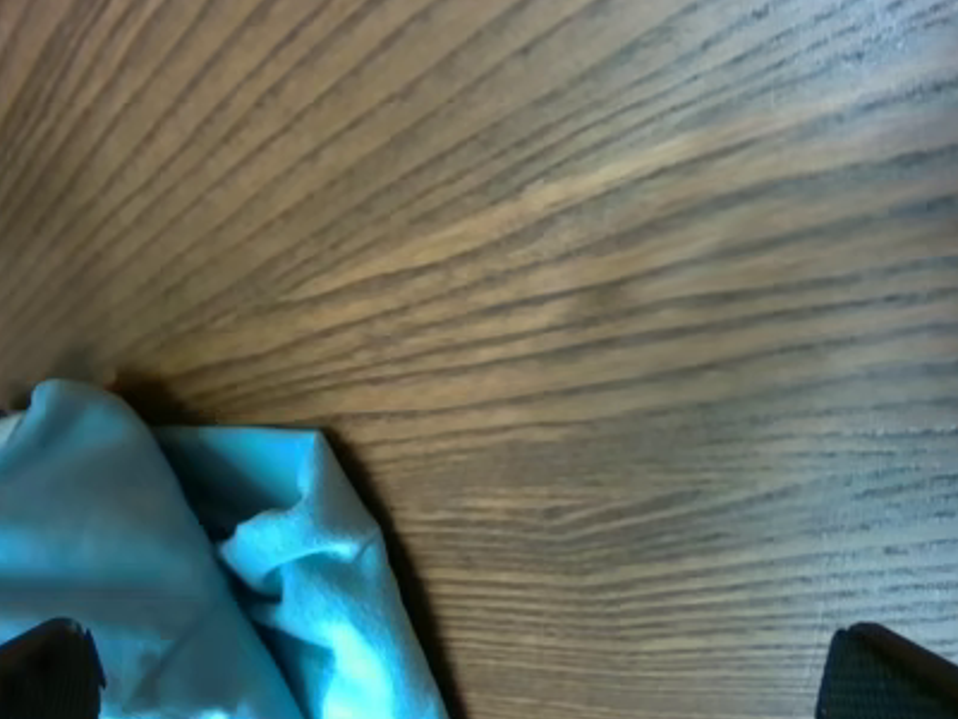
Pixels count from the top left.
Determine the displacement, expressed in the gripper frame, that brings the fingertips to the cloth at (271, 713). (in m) left: 0.054, then down: 0.107, then forward: 0.089
